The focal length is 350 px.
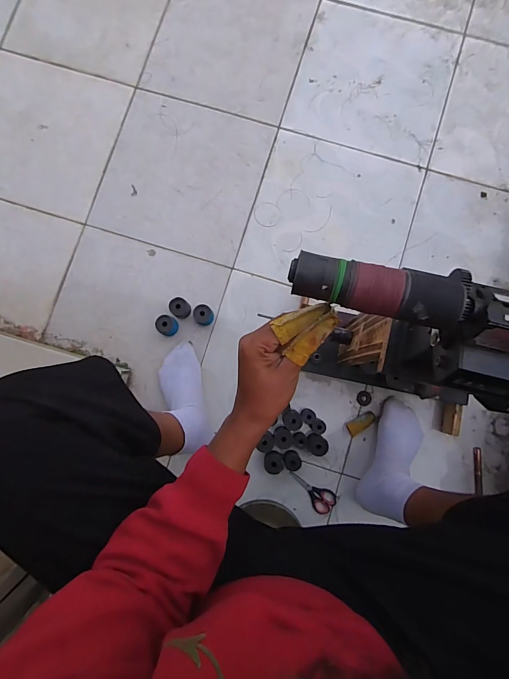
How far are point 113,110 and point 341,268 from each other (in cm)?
93.7

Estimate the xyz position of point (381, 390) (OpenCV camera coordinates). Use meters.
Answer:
(0.312, 0.125, 0.857)

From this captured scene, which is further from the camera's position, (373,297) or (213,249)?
(213,249)

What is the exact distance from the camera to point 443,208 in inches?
35.08

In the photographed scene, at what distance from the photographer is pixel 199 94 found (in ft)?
3.041

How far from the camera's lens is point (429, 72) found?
0.923 metres

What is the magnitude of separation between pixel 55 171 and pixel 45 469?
83.6 centimetres

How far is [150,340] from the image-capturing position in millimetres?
859

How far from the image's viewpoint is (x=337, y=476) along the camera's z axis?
2.750 feet

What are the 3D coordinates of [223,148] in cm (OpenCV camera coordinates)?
(-8.1, -50.2, 91.4)

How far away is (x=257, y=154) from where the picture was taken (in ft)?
2.986

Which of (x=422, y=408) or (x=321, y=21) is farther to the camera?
(x=321, y=21)

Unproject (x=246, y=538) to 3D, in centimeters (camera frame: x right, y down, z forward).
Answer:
(-1.3, 30.1, 52.7)

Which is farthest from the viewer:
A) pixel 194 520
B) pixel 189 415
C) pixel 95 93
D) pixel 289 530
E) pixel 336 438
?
pixel 95 93

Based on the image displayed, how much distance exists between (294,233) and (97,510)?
73.6 centimetres

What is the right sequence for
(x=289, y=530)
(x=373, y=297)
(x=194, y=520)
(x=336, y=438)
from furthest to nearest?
(x=336, y=438) → (x=289, y=530) → (x=194, y=520) → (x=373, y=297)

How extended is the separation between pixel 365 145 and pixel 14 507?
102.5 cm

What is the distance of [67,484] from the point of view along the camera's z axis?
400mm

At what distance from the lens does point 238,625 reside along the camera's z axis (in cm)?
32.7

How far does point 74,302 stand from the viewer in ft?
2.890

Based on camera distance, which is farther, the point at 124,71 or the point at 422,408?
the point at 124,71

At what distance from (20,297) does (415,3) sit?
51.78 inches

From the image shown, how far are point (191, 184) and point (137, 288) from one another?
0.306 m
